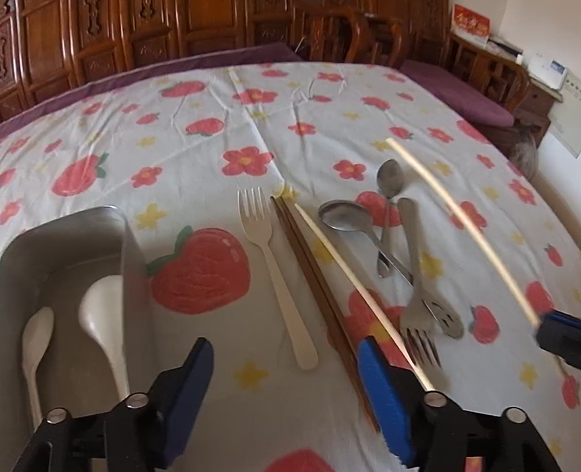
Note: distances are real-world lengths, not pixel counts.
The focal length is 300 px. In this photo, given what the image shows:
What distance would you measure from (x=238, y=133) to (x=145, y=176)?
123 millimetres

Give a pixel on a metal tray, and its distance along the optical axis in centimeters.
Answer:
[133, 278], 16.4 centimeters

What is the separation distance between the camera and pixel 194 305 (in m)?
0.195

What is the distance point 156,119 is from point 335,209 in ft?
0.961

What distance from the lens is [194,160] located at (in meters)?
0.303

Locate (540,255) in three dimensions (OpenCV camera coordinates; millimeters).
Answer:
(297, 13, 257)

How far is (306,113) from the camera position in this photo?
1.275 ft

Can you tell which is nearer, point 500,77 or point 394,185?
point 394,185

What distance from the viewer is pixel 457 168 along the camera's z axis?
0.341 metres

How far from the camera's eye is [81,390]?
0.141m

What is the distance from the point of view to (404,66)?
3.176 feet

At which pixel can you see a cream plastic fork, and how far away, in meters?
(277, 273), 0.215 meters

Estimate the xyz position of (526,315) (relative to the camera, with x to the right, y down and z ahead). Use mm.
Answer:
(223, 67, 205)

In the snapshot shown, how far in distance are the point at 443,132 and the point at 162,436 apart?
499 millimetres

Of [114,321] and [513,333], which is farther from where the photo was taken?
[513,333]

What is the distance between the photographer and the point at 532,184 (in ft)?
4.313

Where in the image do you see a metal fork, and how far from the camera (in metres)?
[416,297], 0.211 metres

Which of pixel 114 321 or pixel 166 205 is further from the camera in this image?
pixel 166 205

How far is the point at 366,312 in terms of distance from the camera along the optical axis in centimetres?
20.1

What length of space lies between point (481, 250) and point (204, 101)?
417 mm
